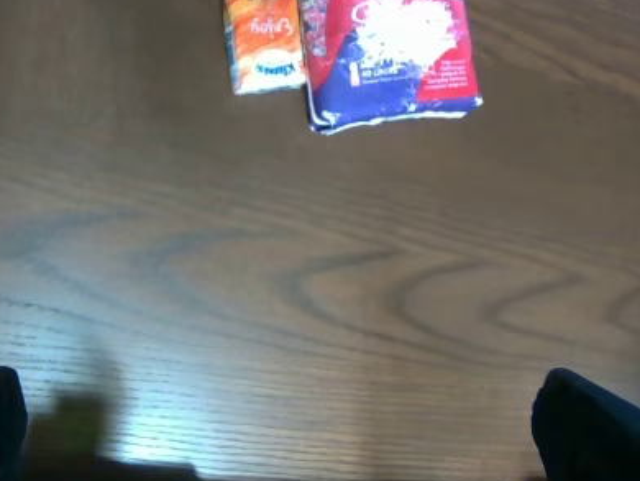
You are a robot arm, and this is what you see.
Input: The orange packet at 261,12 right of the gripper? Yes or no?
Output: no
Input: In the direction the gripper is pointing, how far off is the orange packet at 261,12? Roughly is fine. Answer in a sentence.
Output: The forward distance from the fingertips along the tool axis to the orange packet at 261,12 is 34 centimetres.
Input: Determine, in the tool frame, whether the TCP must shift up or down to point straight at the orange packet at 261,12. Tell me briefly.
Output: Go up.
